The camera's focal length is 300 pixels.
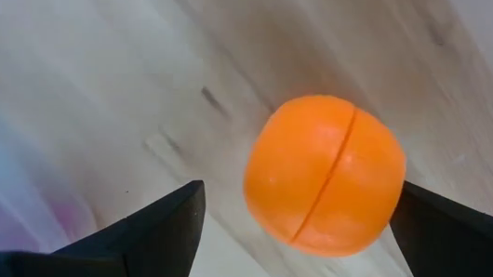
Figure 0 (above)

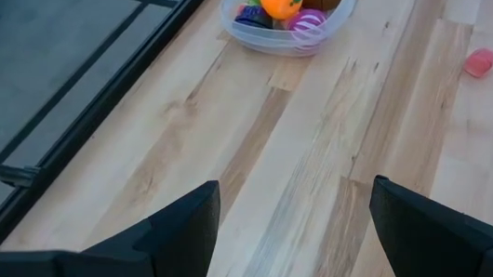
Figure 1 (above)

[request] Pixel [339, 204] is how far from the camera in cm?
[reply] 29.3 cm
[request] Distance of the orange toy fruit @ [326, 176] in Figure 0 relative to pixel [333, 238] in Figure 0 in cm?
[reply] 1.9 cm
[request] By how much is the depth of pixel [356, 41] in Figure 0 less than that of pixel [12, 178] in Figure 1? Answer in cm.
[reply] 25.5 cm
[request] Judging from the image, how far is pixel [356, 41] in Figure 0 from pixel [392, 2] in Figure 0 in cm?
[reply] 1.8 cm
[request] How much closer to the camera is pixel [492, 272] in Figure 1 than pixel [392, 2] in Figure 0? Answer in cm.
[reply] 5.6 cm
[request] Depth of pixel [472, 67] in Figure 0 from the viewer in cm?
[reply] 11.1 cm
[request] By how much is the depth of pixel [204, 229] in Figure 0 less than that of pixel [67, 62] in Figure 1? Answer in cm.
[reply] 180.4 cm
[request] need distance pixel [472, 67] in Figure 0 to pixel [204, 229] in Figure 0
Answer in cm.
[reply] 13.5 cm
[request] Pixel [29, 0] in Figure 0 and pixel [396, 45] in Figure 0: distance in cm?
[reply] 14.3 cm
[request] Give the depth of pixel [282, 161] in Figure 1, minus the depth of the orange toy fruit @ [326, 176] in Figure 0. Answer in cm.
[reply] 24.9 cm
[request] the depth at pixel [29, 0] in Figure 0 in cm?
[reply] 12.1 cm
